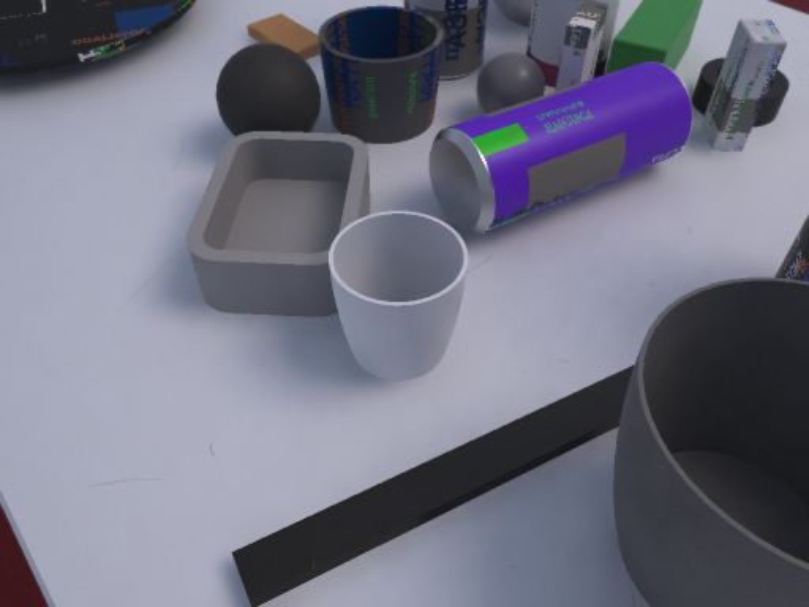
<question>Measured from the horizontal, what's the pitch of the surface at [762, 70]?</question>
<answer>roughly 90 deg</answer>
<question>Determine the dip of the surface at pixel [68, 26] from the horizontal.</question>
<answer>roughly 0 deg</answer>
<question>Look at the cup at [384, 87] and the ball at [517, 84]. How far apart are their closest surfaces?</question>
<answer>roughly 2 centimetres</answer>
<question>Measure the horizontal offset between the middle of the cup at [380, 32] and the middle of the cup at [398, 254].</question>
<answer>roughly 18 centimetres</answer>
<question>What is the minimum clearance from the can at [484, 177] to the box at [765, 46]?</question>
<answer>roughly 3 centimetres</answer>
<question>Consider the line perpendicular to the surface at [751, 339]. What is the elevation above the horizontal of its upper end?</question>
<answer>roughly 5 deg</answer>
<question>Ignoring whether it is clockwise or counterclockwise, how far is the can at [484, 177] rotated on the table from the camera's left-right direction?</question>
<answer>roughly 31 deg</answer>
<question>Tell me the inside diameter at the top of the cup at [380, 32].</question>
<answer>roughly 6 centimetres</answer>
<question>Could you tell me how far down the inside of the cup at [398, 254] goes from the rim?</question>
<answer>roughly 5 centimetres</answer>
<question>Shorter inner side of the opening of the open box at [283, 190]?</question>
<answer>roughly 6 centimetres</answer>
